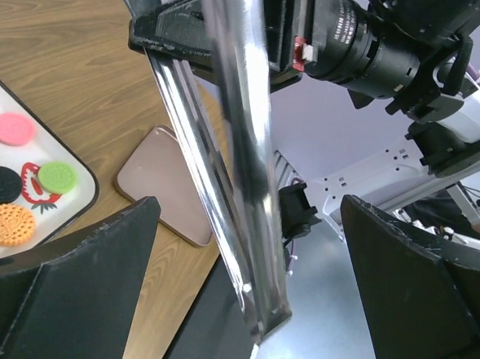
Tell me the sideways distance I'd have to cover to line up with the tray near <55, 212>. No need to be exact. -> Approximately 24 cm to the left.
How far should you strafe to line up with the orange cookie near <11, 222>? No need to be exact. -> From here, 26 cm to the left.
What's the left-right separation from the fingertips to the black cookie near <6, 184>? No need to be exact. -> Just about 28 cm to the left.
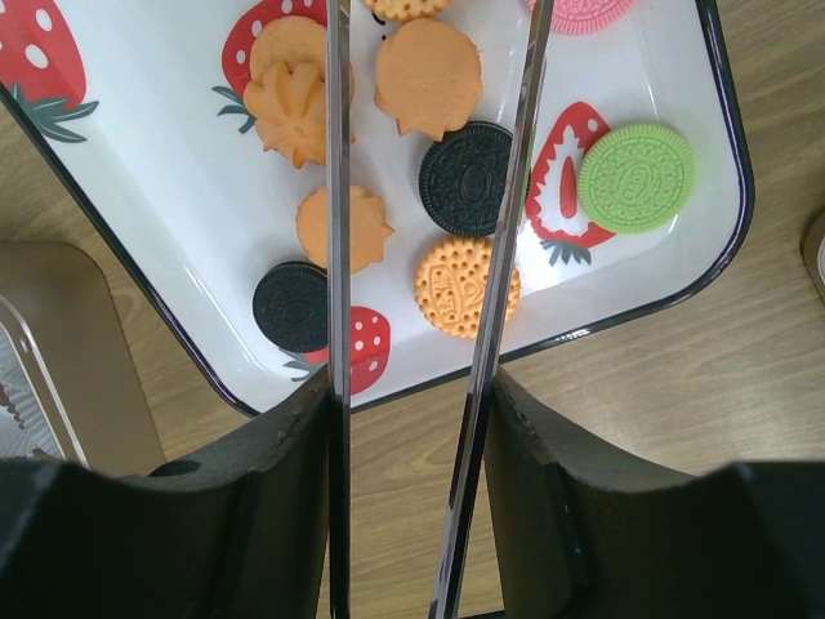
Tell me the sideways distance I'd have to cover to line up with the tray near <135, 116>. No need to be exact. -> Approximately 12 cm to the left.
How far should you strafe to line up with the black cookie near <290, 295>? No need to be exact. -> From here, 6 cm to the left.
What's the left-right separation from the fingertips to the orange cookie near <451, 280>? No need to be exact. -> Just about 2 cm to the right.
